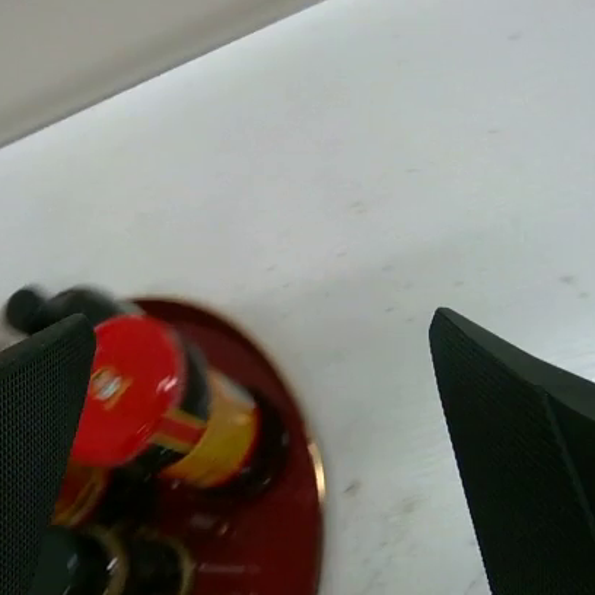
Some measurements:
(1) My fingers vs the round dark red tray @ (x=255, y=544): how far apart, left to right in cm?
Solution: 0.9 centimetres left.
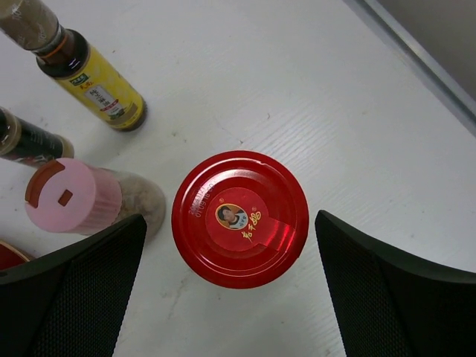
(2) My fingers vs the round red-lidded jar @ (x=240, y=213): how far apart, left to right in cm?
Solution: 0.6 centimetres right.
